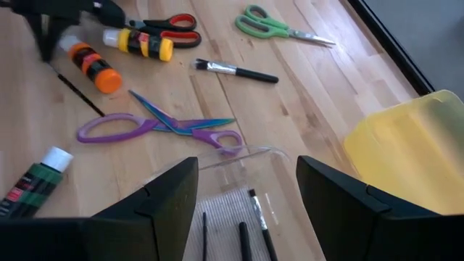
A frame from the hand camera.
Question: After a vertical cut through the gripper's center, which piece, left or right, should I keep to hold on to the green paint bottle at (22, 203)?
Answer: left

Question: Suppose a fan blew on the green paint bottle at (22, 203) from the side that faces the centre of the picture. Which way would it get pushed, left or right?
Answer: left

